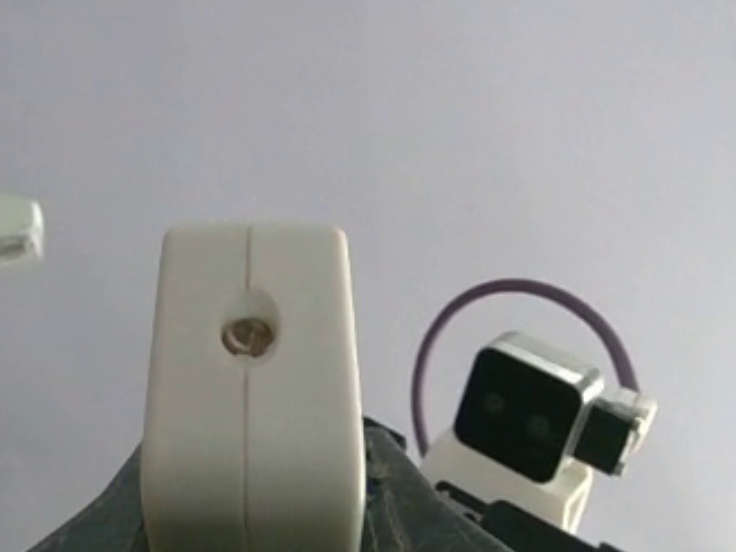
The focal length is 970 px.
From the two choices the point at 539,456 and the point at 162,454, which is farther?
the point at 539,456

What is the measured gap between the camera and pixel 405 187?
3.002 feet

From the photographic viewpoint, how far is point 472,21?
36.84 inches

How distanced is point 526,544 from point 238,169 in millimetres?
622

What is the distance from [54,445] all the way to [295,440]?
795 mm

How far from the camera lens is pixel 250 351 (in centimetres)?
9.6

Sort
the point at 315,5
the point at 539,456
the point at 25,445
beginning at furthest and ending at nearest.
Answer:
the point at 315,5
the point at 25,445
the point at 539,456

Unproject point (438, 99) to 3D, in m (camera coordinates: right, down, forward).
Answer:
(0.064, -0.165, 0.925)

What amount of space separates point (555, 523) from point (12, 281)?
610 millimetres

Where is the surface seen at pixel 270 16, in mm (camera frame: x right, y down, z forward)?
(-91, -235, 885)

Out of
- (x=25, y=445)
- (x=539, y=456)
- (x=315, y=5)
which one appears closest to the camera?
(x=539, y=456)

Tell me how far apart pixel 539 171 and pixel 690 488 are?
351mm

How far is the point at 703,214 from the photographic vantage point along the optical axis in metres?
0.994

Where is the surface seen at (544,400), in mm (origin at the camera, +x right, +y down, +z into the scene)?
(61, 44, 343)

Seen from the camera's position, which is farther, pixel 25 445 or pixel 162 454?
pixel 25 445

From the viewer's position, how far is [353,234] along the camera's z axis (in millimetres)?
901

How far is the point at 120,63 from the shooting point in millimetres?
849

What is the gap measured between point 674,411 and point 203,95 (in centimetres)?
55.2

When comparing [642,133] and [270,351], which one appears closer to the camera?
[270,351]

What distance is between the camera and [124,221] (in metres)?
0.846

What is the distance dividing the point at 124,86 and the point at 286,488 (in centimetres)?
81.2

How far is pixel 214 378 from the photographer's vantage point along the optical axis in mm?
92

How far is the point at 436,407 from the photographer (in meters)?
0.919
